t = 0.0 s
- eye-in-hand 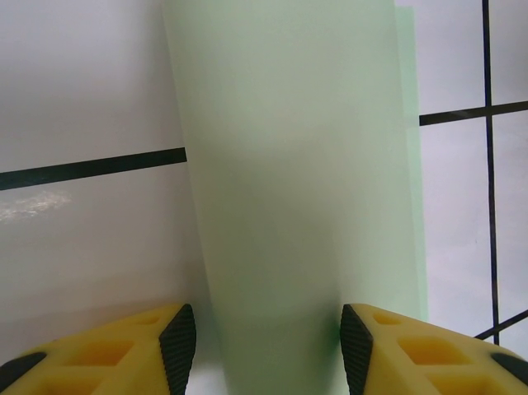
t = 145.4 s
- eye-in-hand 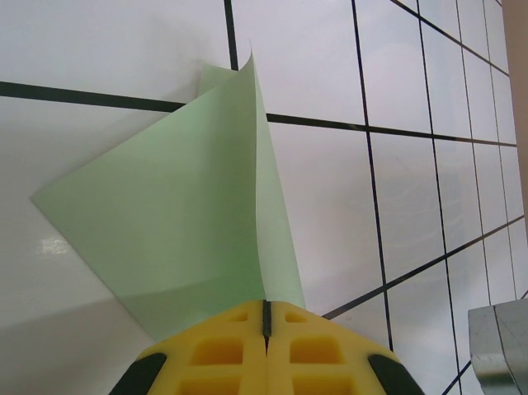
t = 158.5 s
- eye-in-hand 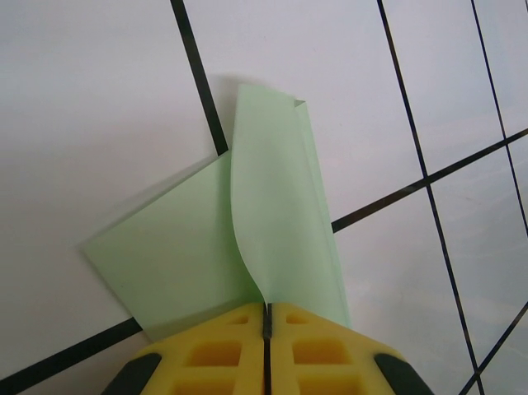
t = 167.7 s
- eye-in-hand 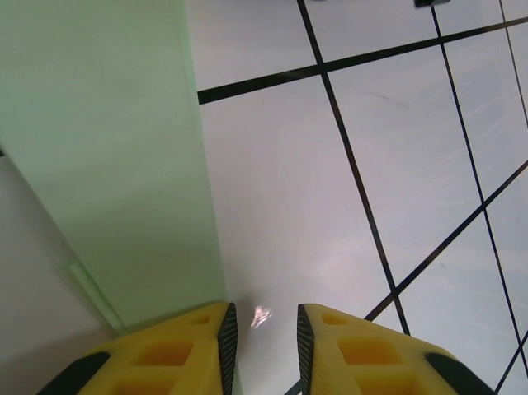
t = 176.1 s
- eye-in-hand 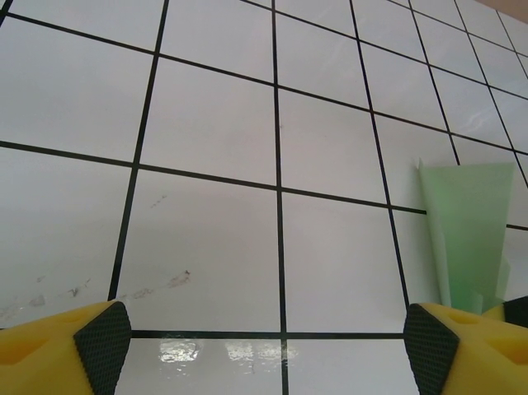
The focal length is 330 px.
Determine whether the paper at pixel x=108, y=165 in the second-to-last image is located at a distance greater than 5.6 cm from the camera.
Yep.
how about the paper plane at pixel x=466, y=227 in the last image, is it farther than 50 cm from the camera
Nope.
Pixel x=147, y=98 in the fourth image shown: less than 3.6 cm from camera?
Nope.
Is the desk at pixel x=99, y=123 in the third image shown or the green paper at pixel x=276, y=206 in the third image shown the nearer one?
The desk.
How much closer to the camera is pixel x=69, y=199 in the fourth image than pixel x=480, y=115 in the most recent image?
30.8 cm.
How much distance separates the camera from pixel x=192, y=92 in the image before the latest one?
~9.5 cm.
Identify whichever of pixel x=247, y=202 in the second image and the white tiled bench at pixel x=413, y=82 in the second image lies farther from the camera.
The white tiled bench at pixel x=413, y=82 in the second image.
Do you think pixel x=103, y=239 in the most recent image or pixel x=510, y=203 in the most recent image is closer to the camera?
Pixel x=103, y=239 in the most recent image.
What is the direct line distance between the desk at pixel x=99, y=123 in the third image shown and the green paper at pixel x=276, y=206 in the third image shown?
~5.3 cm.
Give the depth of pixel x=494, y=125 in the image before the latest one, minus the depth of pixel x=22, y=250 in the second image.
12.6 cm.
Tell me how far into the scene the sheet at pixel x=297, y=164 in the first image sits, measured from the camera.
~10.0 cm.
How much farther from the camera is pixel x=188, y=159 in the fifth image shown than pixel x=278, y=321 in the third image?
14.6 cm.
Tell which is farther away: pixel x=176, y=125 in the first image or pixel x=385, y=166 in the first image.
Pixel x=385, y=166 in the first image.
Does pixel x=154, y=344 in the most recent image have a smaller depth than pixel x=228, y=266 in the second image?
Nope.
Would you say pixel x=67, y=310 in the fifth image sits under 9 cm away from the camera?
Nope.
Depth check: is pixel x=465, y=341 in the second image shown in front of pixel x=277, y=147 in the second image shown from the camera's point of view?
Nope.
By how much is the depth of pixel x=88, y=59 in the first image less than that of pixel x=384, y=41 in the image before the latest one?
7.2 cm.
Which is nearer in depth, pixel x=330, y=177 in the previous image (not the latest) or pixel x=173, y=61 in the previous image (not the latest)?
Pixel x=173, y=61 in the previous image (not the latest).
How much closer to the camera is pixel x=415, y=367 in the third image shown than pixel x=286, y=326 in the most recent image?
6.5 cm.
